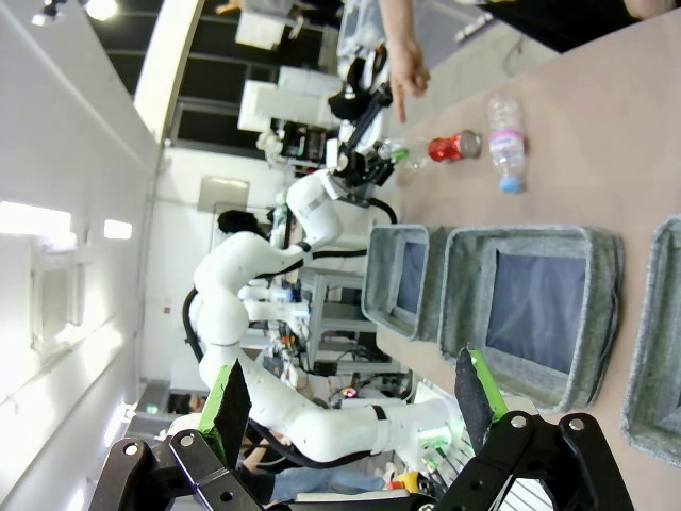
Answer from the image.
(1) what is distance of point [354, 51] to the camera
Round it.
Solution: Roughly 173 centimeters.
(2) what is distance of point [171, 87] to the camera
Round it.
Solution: Roughly 495 centimeters.
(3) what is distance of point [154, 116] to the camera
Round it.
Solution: Roughly 490 centimeters.
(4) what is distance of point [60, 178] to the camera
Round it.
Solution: Roughly 238 centimeters.
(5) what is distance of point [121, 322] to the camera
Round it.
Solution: Roughly 431 centimeters.
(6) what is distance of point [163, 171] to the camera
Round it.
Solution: Roughly 521 centimeters.
